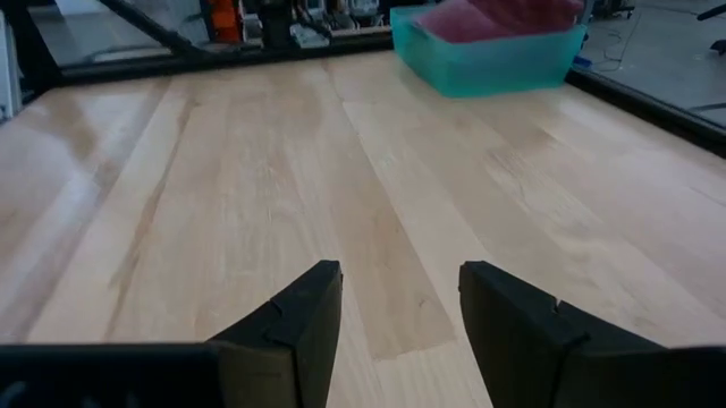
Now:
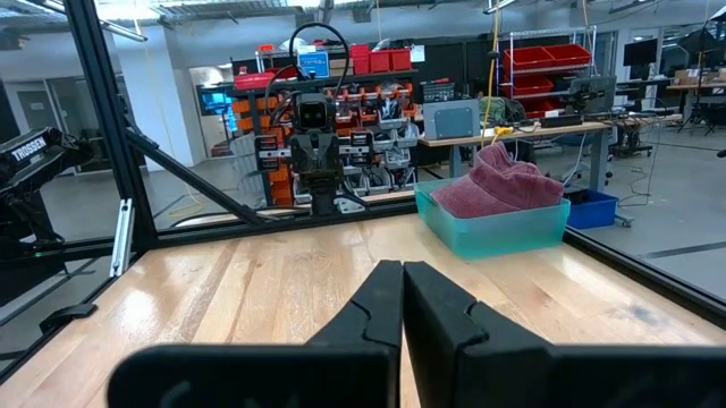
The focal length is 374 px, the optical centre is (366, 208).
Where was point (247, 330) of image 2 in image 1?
[184, 177]
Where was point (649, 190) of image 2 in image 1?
[622, 56]
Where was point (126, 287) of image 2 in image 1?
[22, 129]
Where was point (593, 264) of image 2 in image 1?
[601, 106]
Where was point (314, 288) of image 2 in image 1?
[269, 129]
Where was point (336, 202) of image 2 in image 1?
[293, 32]
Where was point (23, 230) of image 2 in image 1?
out of view
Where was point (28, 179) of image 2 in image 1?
out of view
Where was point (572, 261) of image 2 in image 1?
[579, 103]
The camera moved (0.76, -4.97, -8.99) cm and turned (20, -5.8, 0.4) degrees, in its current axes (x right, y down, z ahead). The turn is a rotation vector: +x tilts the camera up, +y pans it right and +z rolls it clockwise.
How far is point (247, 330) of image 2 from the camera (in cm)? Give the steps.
Same point in image 1: (184, 177)
Lens distortion: small
With the camera's turn undone = (184, 177) rotated by (-20, 5.8, -0.4) degrees = (224, 310)
Disparity in x = 224 - 247 = -23 px
Pixels from centre = 224 - 366 = -142 px
Depth = (focal length * move right - pixels from centre * move ahead) / disparity = (374 * 0.76 - (-142) * (-8.99)) / (-23) = (284.24 - 1276.58) / (-23) = -992.34 / (-23) = 43.1 cm
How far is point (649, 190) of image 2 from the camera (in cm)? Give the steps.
Same point in image 1: (622, 56)
Lens distortion: small
With the camera's turn undone = (622, 56) rotated by (-20, 5.8, -0.4) degrees = (658, 187)
Disparity in x = 658 - 649 = 9 px, too small to triangulate
Depth by eye: about 327.4 cm
